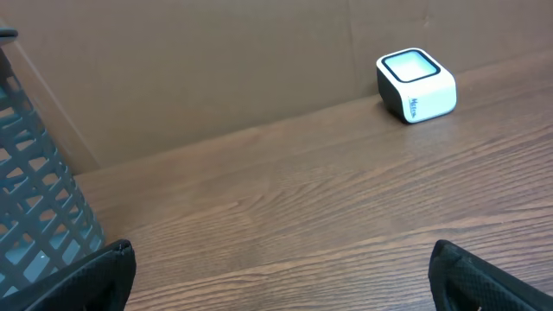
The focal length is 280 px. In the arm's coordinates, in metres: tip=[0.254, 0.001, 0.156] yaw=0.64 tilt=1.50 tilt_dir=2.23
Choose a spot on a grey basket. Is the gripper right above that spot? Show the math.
Grey basket: pixel (50, 229)
Going straight down, the gripper lands: below the picture
Gap right in the picture: about -0.239 m
Gap up in the picture: about 0.129 m
Picture right, in the arm's axes = (cos(yaw), sin(yaw)) = (cos(0.64), sin(0.64)) = (0.802, 0.597)
Picture up, in the arm's axes = (-sin(yaw), cos(yaw)) = (-0.597, 0.802)
Move = gap right * picture right + gap up * picture up = -0.239 * (0.802, 0.597) + 0.129 * (-0.597, 0.802) = (-0.269, -0.039) m
Target = tip + move = (0.254, 0.001) + (-0.269, -0.039) = (-0.015, -0.038) m
Length of the move = sqrt((-0.269)^2 + (-0.039)^2) = 0.272 m
Lined up (within 0.02 m)? 0.272 >= 0.02, so no
